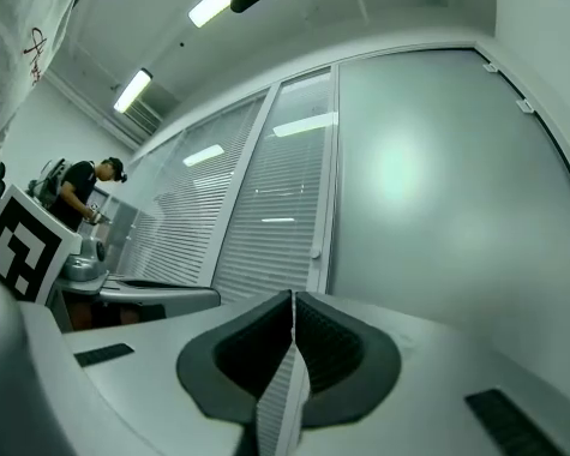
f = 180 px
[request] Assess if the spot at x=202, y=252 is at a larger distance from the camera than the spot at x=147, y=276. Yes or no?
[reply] no
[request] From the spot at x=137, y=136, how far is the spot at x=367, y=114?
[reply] 4.363 metres
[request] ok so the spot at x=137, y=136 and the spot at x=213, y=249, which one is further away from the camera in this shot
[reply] the spot at x=137, y=136
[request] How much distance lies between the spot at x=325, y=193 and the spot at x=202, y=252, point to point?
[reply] 0.585 metres
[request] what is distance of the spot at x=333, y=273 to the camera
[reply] 0.490 metres
